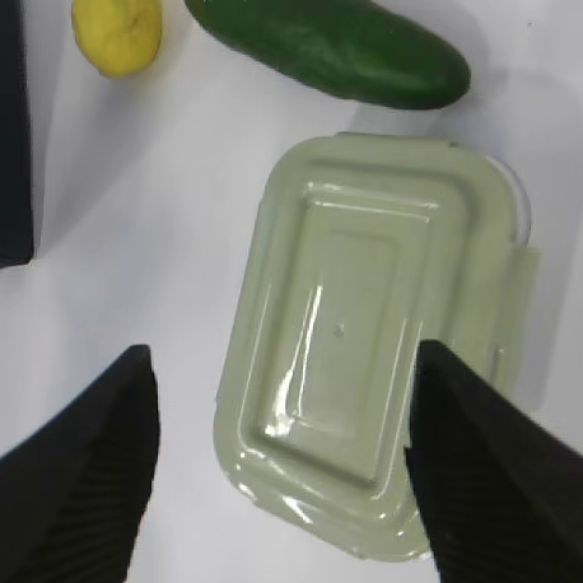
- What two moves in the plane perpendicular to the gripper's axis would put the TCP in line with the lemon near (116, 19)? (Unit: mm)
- 85 mm to the left, then 47 mm up.
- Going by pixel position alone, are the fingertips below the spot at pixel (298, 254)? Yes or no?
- Yes.
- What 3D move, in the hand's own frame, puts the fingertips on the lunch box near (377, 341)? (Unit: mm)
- 36 mm to the right, then 44 mm down, then 84 mm forward.
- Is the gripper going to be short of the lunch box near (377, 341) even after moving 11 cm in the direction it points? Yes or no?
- No.
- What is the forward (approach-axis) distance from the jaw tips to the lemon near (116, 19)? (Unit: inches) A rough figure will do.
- 11 in.
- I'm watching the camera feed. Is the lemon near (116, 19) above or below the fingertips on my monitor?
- Above.
